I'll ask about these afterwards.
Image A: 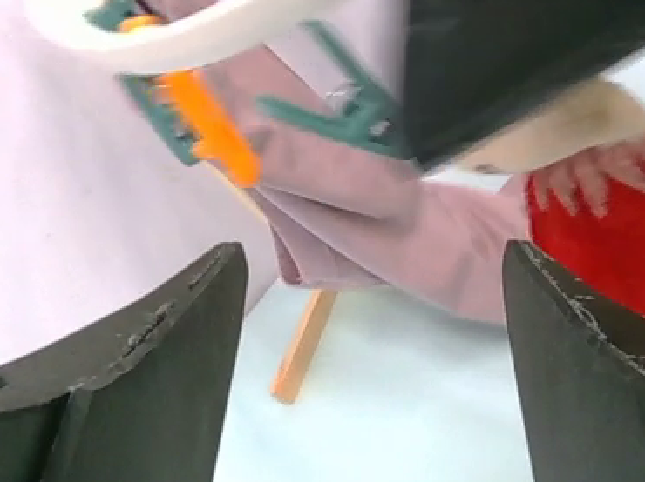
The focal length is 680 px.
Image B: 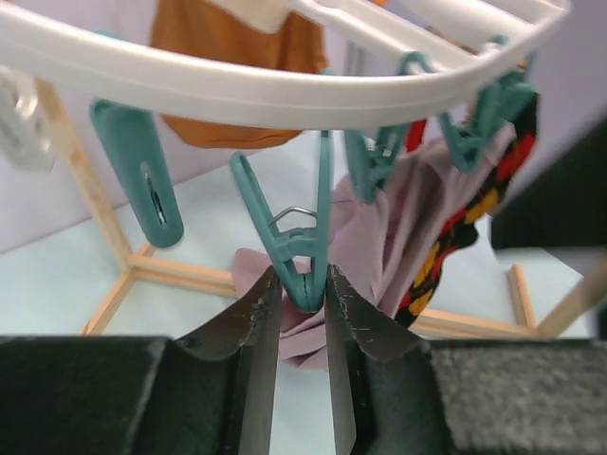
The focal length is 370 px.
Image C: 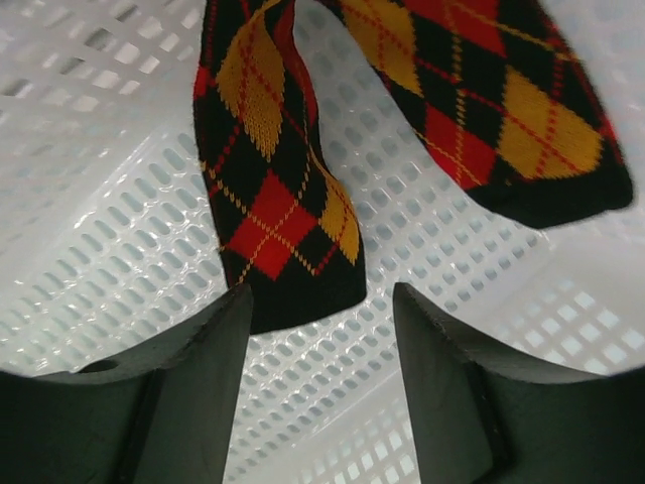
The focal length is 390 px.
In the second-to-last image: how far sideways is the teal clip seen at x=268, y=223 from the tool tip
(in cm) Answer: 1.0 cm left
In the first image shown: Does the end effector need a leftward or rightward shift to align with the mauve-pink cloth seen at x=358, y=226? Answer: left
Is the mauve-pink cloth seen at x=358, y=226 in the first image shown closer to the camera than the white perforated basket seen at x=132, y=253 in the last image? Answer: no
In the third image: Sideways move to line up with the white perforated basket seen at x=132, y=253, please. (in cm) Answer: 8.7 cm left
